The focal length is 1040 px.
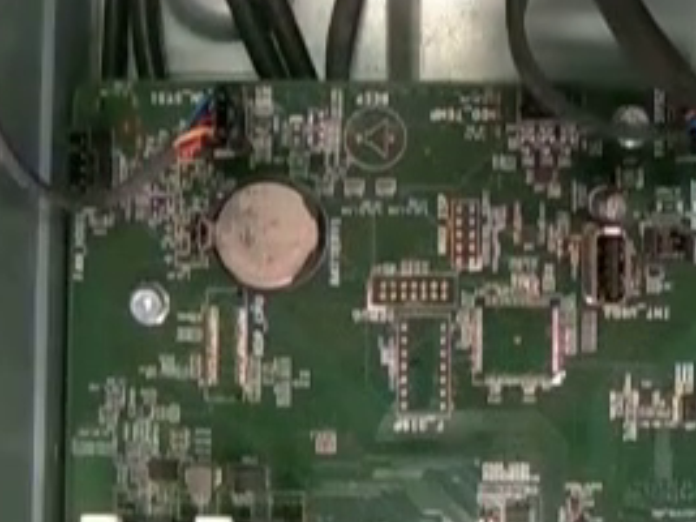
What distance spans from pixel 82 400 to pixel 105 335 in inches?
0.53

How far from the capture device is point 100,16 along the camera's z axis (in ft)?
0.729

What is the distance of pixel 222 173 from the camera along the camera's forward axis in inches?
8.19

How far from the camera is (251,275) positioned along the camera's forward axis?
0.665ft

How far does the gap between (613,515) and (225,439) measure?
0.077m

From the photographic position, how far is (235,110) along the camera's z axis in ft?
0.678

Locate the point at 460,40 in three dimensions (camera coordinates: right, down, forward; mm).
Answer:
(24, -47, 215)

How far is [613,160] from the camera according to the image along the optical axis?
19.9 centimetres

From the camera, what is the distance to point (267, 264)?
20.2 cm

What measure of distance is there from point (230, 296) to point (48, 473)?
48 millimetres

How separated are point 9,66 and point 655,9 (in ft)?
0.417

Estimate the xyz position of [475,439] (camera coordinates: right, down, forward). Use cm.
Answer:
(2.5, 3.5, 20.6)

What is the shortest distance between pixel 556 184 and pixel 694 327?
0.039 meters

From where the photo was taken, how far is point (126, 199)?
8.30 inches

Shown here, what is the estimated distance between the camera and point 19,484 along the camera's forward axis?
20.3cm

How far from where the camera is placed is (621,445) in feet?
0.664

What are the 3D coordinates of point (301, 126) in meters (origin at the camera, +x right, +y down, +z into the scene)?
(-0.009, -0.027, 0.206)
